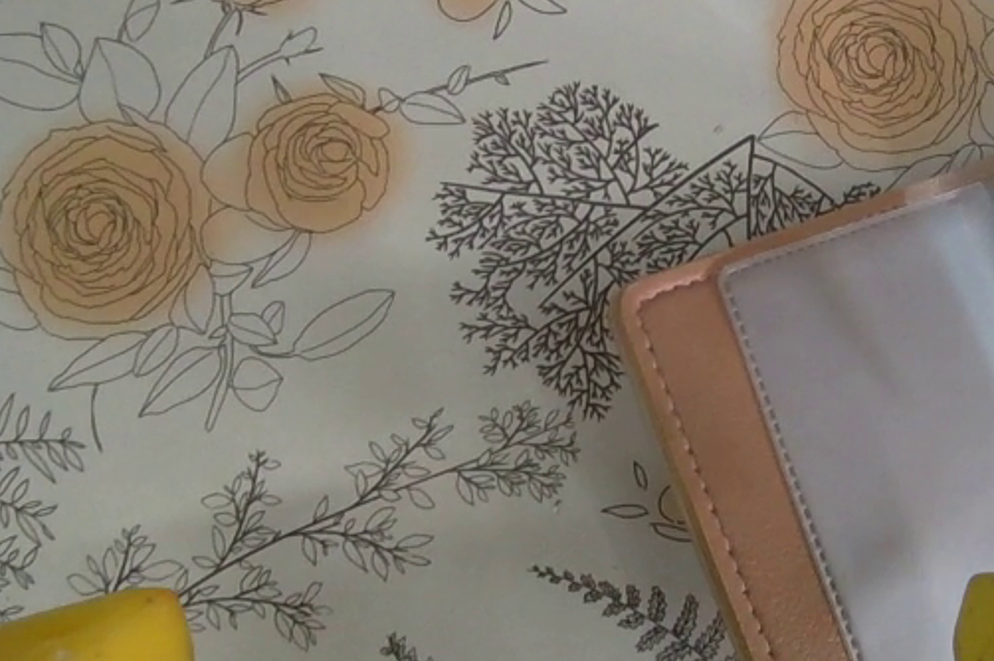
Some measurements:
**Question:** How far ahead of the fingertips is the card holder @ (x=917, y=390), measured along the gripper's pointing direction, in millimetres? No need to be exact. Digits only.
**Answer:** 33

**Question:** Relative to my gripper, is the card holder on the left or the right?
**Answer:** right

